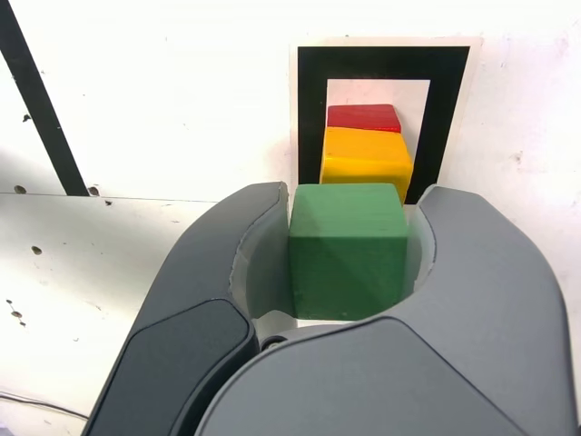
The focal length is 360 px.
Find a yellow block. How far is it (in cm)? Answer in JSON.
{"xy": [358, 156], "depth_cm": 16.2}
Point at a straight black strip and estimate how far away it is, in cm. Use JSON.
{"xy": [14, 50], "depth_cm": 22.4}
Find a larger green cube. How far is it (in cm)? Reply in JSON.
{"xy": [343, 240], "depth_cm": 11.9}
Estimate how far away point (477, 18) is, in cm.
19.0
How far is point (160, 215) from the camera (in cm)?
28.9
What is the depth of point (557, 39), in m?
0.193
